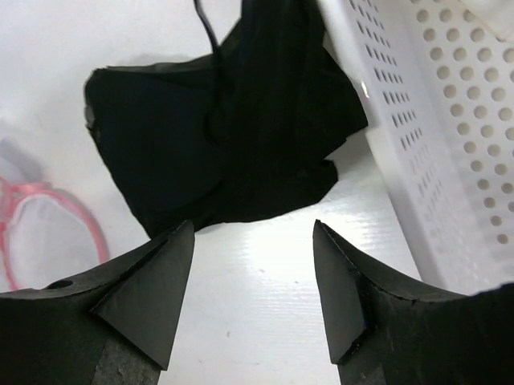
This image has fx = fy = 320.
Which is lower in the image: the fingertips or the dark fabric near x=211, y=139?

the fingertips

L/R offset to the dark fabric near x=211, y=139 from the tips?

34 mm left

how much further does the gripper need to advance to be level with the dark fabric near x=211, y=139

96 mm

